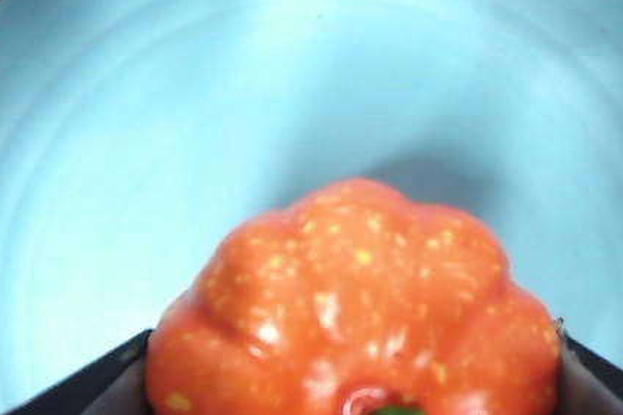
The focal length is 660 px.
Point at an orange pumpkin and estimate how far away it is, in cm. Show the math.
Pixel: (356, 369)
Opposite edges: (146, 377), (555, 377)
Size in the image = 555 − 146 = 409 px
True size ≈ 7.0 cm
Distance from the camera = focal length × true size ÷ size in the image = 660 × 7.0 ÷ 409 = 11.3 cm
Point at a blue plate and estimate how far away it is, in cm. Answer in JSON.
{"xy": [90, 89], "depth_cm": 16.3}
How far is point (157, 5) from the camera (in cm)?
15.8
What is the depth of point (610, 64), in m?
0.153
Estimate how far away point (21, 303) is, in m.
0.168
